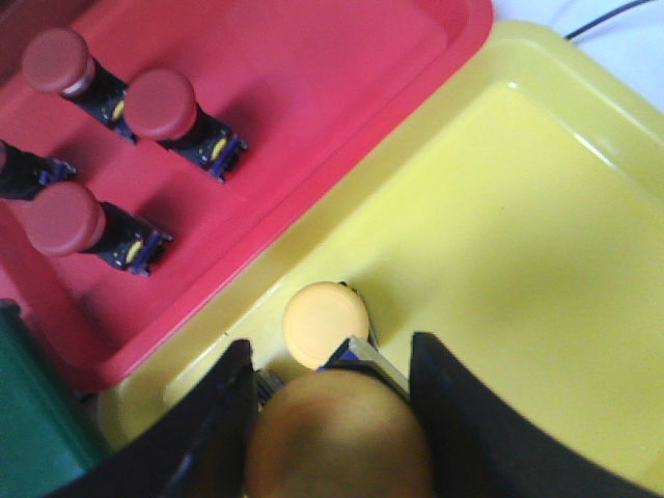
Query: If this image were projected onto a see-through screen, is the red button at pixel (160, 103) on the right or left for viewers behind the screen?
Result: Right
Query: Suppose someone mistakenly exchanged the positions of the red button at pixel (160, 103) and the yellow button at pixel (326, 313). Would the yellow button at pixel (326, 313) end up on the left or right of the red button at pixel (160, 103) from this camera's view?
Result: Left
